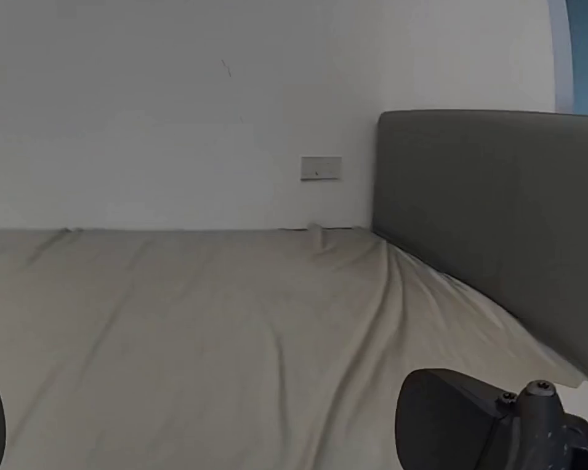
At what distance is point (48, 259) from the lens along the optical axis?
907mm

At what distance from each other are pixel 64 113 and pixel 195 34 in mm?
582

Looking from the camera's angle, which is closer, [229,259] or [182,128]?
[229,259]

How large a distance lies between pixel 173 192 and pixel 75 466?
41.88 inches

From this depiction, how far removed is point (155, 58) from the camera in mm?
1091

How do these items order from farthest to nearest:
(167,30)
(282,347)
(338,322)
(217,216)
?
(217,216) → (167,30) → (338,322) → (282,347)

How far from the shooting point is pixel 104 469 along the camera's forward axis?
1.146 feet

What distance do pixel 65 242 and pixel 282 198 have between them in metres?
0.856

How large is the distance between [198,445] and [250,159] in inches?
42.16

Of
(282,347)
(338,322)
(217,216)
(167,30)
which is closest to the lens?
(282,347)

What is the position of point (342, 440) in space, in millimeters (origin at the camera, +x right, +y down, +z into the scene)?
(87, 301, 470)

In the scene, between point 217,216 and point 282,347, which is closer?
point 282,347

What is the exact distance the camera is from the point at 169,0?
1037 millimetres

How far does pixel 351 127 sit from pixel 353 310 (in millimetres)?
840

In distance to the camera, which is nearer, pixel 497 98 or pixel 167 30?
pixel 497 98

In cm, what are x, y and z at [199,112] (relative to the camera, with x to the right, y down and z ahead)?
(-33.7, -45.6, 120.5)

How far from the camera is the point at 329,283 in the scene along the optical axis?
3.239 ft

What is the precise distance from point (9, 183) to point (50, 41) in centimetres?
59.2

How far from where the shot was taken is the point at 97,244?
1.076 metres

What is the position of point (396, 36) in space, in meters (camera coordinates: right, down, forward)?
(0.460, -0.778, 1.255)

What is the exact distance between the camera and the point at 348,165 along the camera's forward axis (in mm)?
1453

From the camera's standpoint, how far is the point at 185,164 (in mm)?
1248

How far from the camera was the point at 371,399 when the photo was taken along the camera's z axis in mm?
558
